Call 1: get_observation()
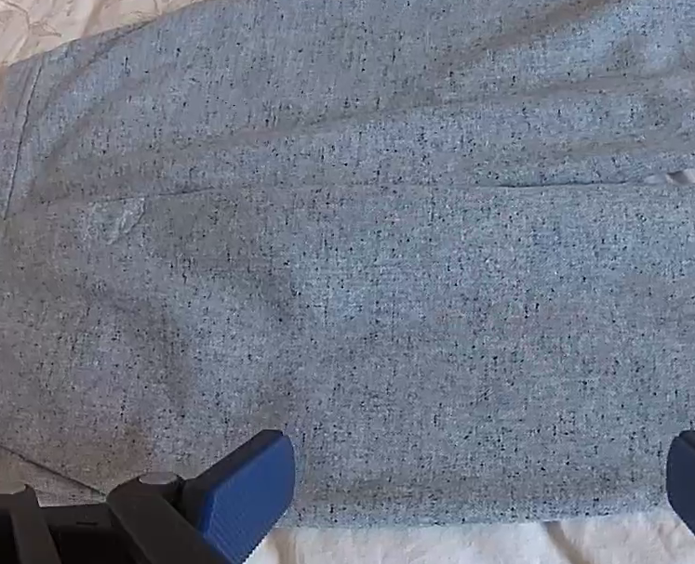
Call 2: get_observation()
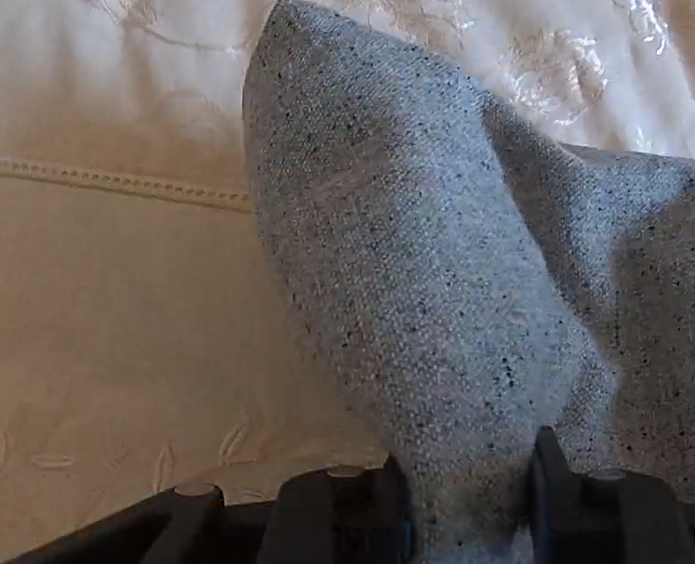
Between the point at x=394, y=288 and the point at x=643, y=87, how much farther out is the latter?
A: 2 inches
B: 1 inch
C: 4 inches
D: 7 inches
D: 7 inches
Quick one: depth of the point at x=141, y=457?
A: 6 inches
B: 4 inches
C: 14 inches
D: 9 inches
D: 9 inches
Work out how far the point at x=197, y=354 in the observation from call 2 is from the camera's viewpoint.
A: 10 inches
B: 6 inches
A: 10 inches
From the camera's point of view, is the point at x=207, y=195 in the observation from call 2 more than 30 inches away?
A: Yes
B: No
B: No
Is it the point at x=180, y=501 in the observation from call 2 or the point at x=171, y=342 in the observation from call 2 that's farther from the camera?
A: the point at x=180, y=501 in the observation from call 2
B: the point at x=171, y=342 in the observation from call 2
B: the point at x=171, y=342 in the observation from call 2
